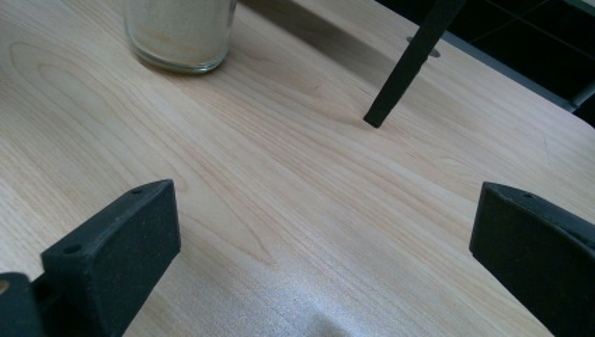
### Where along the depth axis is the spot at pixel [28, 235], counting from the camera (m)?
0.07

### How far away does the spot at pixel [456, 245] sit from the point where this was shot (m)?
0.12

### Is the spot at pixel [532, 75] nearer to the point the photo was taken from than the spot at pixel [114, 179]?
no

### I need to know if the spot at pixel [441, 200] is closer than 0.05 m to the camera.
no

### Can you tell how far the spot at pixel [491, 187] is from the camera (m)?
0.07

### Give me the range from the camera to the spot at pixel [320, 173]. Give it in m.
0.12

### Measure how far the spot at pixel [532, 75] and the spot at pixel [320, 173] are from each other. Give it in m.
1.17

